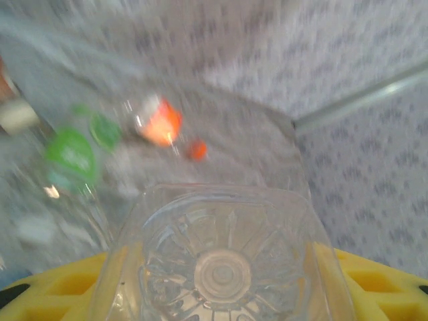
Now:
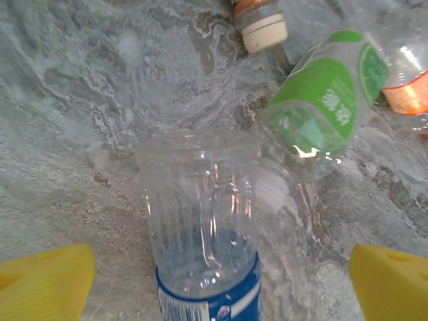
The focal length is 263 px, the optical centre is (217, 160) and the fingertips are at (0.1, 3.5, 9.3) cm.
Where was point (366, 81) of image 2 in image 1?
[97, 135]
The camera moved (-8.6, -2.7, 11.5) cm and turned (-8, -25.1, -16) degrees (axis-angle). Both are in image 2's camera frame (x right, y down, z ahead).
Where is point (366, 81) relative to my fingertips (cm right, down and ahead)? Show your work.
Match in image 1: (97, 135)
Lens distortion: small
With the camera's turn undone = (97, 135) rotated by (8, 25.1, 16) degrees = (233, 86)
Disparity in x = 233 - 366 = -133 px
Pixels from centre = 233 - 217 = 16 px
Depth = (focal length × move right - pixels from centre × move ahead) / disparity = (263 × (-8.6) - 16 × 11.5) / (-133) = (-2261.8 - 184) / (-133) = -2445.8 / (-133) = 18.4 cm
Right of the camera ≈ 10.6 cm
Down from the camera ≈ -5.6 cm
From the fingertips = (right, down, depth) - fingertips = (10.6, -5.6, 18.4) - (0.1, 3.5, 9.3) = (10.5, -9.1, 9.1) cm
Between the fingers? no
